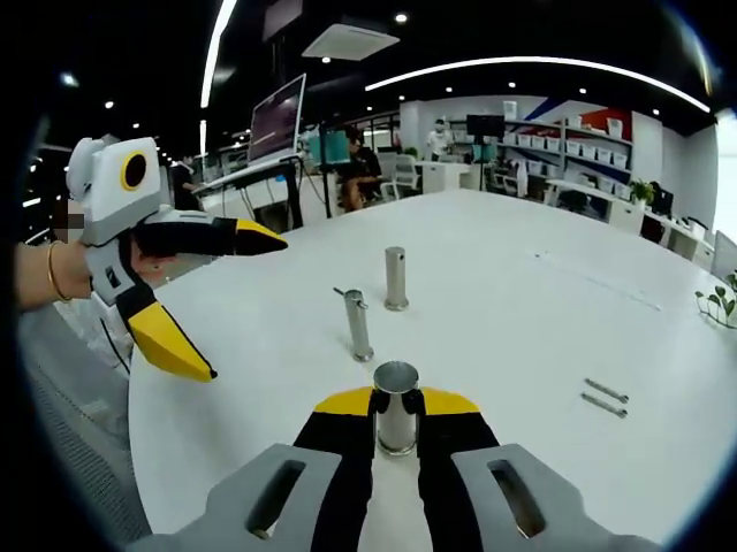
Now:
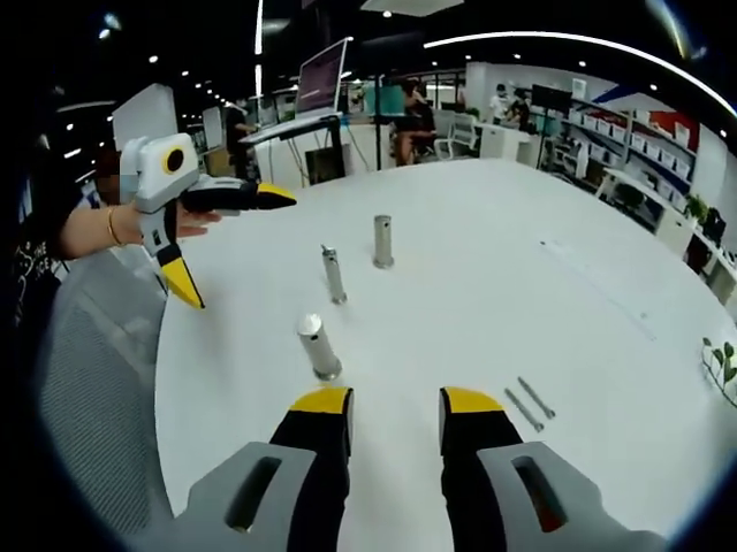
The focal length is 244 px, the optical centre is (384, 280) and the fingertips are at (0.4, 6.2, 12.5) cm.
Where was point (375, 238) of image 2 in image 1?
[387, 276]
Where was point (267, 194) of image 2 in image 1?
[249, 233]
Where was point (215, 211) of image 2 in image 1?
[179, 256]
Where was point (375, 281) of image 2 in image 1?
[396, 325]
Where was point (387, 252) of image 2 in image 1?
[401, 291]
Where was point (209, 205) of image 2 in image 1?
[170, 247]
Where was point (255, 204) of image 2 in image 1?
[231, 247]
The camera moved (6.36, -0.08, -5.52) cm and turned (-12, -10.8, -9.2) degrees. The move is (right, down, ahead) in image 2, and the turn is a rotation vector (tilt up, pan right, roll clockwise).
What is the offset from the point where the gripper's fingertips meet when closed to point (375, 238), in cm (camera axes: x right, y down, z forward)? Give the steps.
Match in image 1: (387, 276)
Lens distortion: small
Without the rotation = (387, 276) rotated by (12, 10.8, 9.2) degrees = (439, 228)
Parallax in x = 439 - 375 = 64 px
Pixels from centre = 439 - 384 = 55 px
Depth = (focal length * move right - pixels from centre * move ahead) / parallax = (244 * 6.36 - 55 * (-5.52)) / 64 = (1551.84 - (-303.6)) / 64 = 1855.44 / 64 = 29.0 cm
Right of the camera = (x - centre x) * depth / focal length = (375 - 384) * 29.0 / 244 = -1.1 cm
Down from the camera = (y - centre y) * depth / focal length = (238 - 280) * 29.0 / 244 = -5.0 cm
Offset = (right, down, depth) - fingertips = (-1.1, -5.0, 29.0) - (0.4, 6.2, 12.5) = (-1.5, -11.2, 16.5) cm
Would the fingertips close on that exact spot? no
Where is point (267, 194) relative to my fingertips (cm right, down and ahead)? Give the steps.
Match in image 1: (249, 233)
Lens distortion: too large to triangulate
Depth by eye: about 23.7 cm
Right of the camera: about -12.9 cm
Down from the camera: about -9.5 cm
Offset = (right, down, depth) - fingertips = (-12.9, -9.5, 23.7) - (0.4, 6.2, 12.5) = (-13.3, -15.7, 11.2) cm
Would the fingertips close on that exact spot? no
